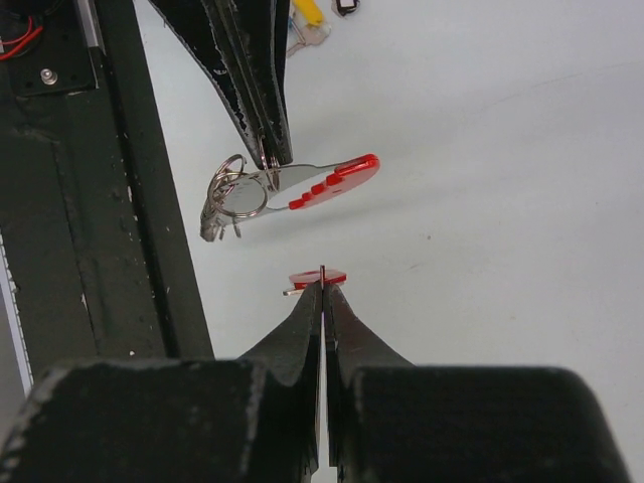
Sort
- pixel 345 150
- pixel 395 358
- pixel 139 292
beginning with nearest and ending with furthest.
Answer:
pixel 395 358 → pixel 139 292 → pixel 345 150

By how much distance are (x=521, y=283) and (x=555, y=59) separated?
0.272 meters

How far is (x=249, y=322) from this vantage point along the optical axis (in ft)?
1.299

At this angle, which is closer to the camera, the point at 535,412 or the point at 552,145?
the point at 535,412

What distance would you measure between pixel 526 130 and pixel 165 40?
1.344 ft

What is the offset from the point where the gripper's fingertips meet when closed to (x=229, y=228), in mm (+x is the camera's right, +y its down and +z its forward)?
(-96, -32, 248)

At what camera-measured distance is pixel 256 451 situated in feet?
0.116

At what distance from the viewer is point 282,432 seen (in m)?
0.051

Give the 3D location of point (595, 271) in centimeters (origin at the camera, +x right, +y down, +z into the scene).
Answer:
(31.8, 3.2, 46.0)

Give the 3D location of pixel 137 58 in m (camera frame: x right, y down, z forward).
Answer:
(-0.192, -0.188, 0.396)

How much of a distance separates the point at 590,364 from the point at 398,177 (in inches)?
12.31

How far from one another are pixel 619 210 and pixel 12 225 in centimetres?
65.6

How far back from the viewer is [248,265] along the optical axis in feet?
1.307

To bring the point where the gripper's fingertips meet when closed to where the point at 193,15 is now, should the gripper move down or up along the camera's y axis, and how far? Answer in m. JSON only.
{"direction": "up", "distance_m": 0.079}

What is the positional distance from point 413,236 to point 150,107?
30.3 cm

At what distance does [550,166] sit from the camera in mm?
458

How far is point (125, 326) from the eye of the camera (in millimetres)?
374

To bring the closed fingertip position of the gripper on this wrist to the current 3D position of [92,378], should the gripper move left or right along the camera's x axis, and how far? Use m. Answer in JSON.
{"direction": "left", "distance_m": 0.019}

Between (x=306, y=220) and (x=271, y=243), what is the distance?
0.140ft

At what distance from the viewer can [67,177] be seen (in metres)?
0.372

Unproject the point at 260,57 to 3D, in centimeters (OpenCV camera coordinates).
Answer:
(-2.0, -5.6, 11.7)

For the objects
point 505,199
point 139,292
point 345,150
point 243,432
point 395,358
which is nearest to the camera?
point 243,432

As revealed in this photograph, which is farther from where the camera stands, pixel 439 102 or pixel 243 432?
pixel 439 102

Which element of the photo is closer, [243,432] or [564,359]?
[243,432]

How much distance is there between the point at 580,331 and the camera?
453 millimetres

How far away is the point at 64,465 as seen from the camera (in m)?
0.029

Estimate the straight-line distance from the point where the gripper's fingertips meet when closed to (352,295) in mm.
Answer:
267
